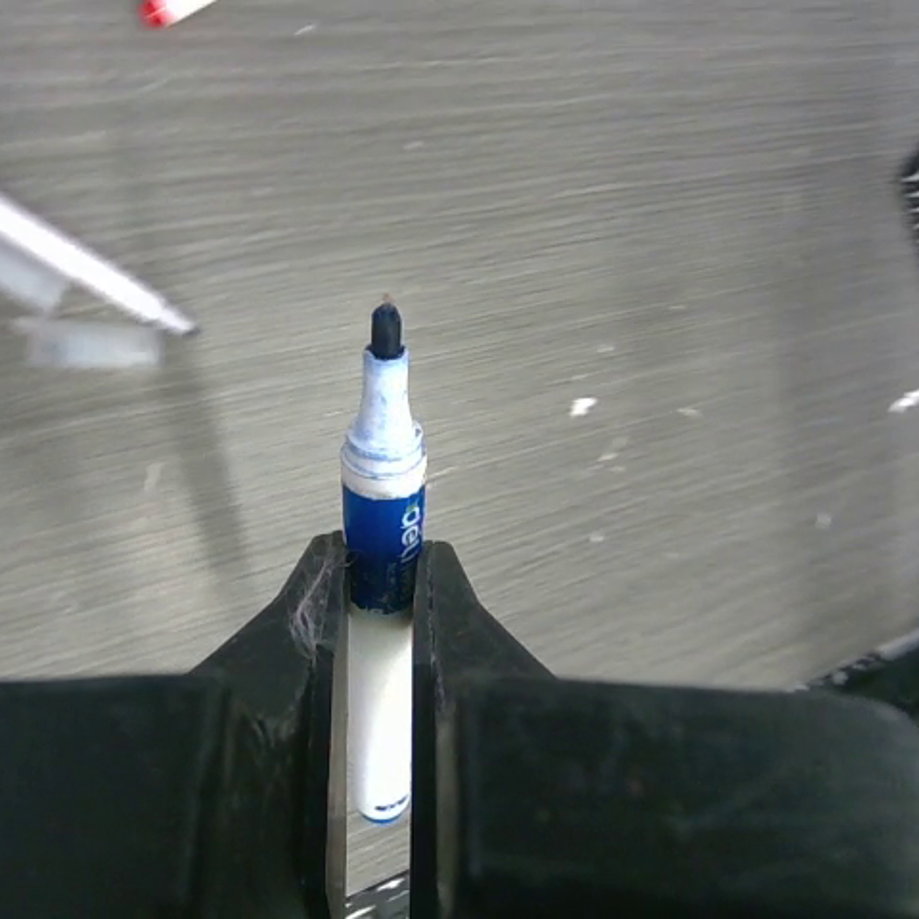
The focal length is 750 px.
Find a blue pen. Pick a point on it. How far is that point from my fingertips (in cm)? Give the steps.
Where the fingertips would meet: at (370, 549), depth ≈ 14.9 cm
Blue pen: at (383, 458), depth ≈ 12.0 cm
Ahead = object depth − fingertip depth = 12.0 − 14.9 = -2.9 cm
Right of the fingertips ≈ 0.3 cm
Down from the fingertips ≈ -1.8 cm
Distance = √(ahead² + right² + down²) = √((-2.9)² + 0.3² + (-1.8)²) = 3.4 cm
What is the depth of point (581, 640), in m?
0.35
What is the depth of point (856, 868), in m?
0.03
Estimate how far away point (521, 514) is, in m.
0.33
